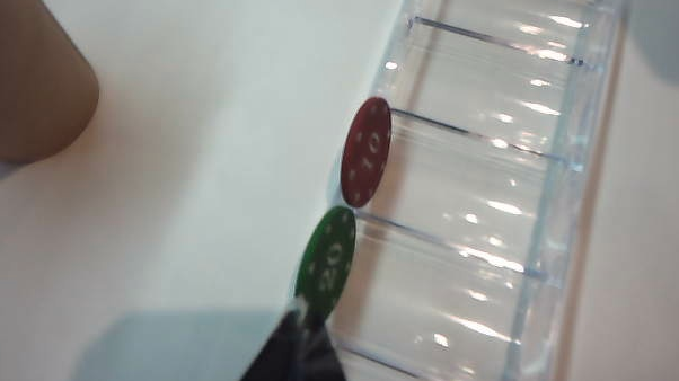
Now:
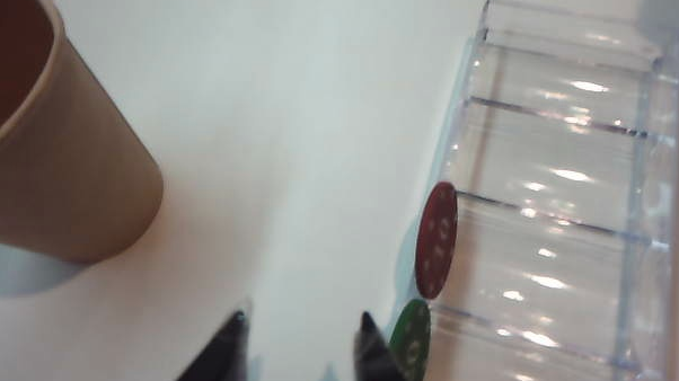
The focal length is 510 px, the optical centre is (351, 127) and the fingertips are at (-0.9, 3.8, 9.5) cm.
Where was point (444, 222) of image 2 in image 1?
[375, 136]
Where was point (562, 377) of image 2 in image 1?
[477, 282]
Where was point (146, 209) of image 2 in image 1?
[78, 114]
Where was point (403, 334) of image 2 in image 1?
[323, 236]
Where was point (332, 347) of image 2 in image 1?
[260, 250]
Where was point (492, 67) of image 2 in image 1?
out of view
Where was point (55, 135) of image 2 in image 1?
out of view
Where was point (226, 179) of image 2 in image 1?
[162, 90]
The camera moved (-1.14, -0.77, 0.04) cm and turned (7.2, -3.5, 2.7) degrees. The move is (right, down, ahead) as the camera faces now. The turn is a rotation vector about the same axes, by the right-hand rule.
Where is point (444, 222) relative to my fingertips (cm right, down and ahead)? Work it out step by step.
Match in image 1: (375, 136)
Lens distortion: small
Corrected for the turn = (375, 136) rotated by (-7.2, 3.5, -2.7) degrees = (409, 199)
Disparity in x = 409 - 444 = -35 px
Pixels from centre = 409 - 351 = 58 px
Depth = (focal length * move right - pixels from centre * move ahead) / disparity = (510 * (-1.14) - 58 * 0.04) / (-35) = (-581.4 - 2.32) / (-35) = -583.72 / (-35) = 16.7 cm
Right of the camera = (x - centre x) * depth / focal length = (444 - 351) * 16.7 / 510 = 3.0 cm
Down from the camera = (y - centre y) * depth / focal length = (222 - 127) * 16.7 / 510 = 3.1 cm
From the fingertips = (right, down, depth) - fingertips = (3.0, 3.1, 16.7) - (-0.9, 3.8, 9.5) = (3.9, -0.7, 7.2) cm
Between the fingers? no
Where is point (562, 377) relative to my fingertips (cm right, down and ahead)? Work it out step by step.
Match in image 1: (477, 282)
Lens distortion: small
Corrected for the turn = (477, 282) rotated by (-7.2, 3.5, -2.7) degrees = (527, 351)
Disparity in x = 527 - 562 = -35 px
Pixels from centre = 527 - 351 = 176 px
Depth = (focal length * move right - pixels from centre * move ahead) / disparity = (510 * (-1.14) - 176 * 0.04) / (-35) = (-581.4 - 7.04) / (-35) = -588.44 / (-35) = 16.8 cm
Right of the camera = (x - centre x) * depth / focal length = (562 - 351) * 16.8 / 510 = 7.0 cm
Down from the camera = (y - centre y) * depth / focal length = (377 - 127) * 16.8 / 510 = 8.2 cm
From the fingertips = (right, down, depth) - fingertips = (7.0, 8.2, 16.8) - (-0.9, 3.8, 9.5) = (7.9, 4.4, 7.3) cm
Between the fingers? no
